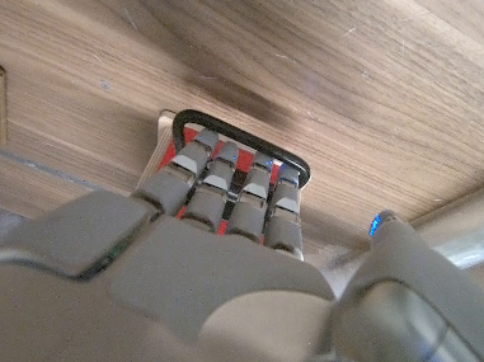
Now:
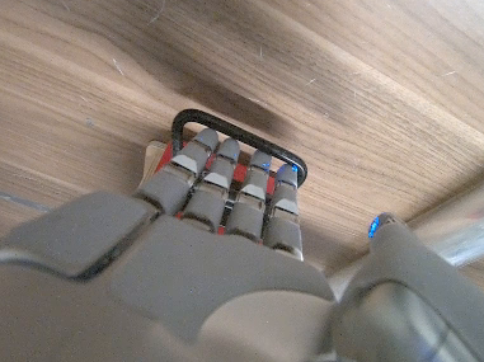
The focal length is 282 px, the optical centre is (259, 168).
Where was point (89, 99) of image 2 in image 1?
[102, 58]
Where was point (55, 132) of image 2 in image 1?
[71, 96]
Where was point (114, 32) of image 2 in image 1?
out of view
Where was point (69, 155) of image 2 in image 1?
[86, 121]
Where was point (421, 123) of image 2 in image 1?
[482, 84]
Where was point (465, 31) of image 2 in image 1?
out of view
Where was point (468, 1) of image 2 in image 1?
out of view
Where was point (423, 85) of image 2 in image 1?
out of view
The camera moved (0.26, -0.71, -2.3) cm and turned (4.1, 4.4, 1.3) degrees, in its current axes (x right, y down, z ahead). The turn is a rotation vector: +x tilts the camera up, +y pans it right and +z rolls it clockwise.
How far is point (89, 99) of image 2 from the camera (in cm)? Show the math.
Match in image 1: (102, 58)
Lens distortion: small, but non-square pixels can throw off triangulation
Depth ≈ 24.0 cm
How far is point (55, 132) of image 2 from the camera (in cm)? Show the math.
Match in image 1: (71, 96)
Lens distortion: small, but non-square pixels can throw off triangulation
Depth ≈ 27.6 cm
